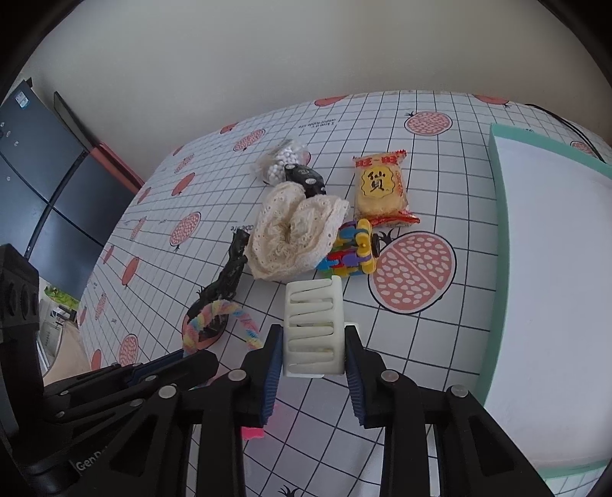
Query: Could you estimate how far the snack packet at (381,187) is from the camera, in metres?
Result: Around 0.174 m.
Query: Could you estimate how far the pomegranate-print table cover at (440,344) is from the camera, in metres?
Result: Around 0.129 m.
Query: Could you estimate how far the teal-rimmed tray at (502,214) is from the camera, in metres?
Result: Around 0.129 m.
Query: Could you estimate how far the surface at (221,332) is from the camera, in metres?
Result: Around 0.201 m.
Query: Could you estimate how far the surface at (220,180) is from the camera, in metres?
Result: Around 0.353 m.
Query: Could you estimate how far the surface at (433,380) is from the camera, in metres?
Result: Around 0.121 m.
